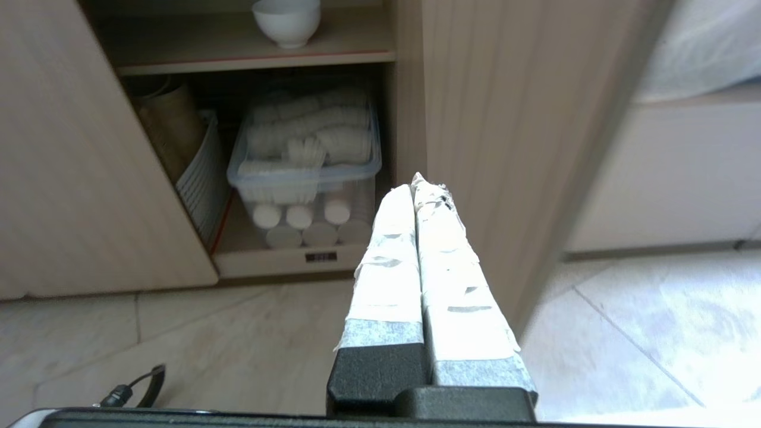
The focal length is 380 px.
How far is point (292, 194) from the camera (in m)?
0.760
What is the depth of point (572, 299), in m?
0.851
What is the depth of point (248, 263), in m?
0.859
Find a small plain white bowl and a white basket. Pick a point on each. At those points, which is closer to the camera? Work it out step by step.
Small plain white bowl: pixel (286, 18), depth ≈ 60.9 cm
White basket: pixel (202, 186), depth ≈ 86.0 cm
Compare the depths: 60.9 < 86.0
Closer: small plain white bowl
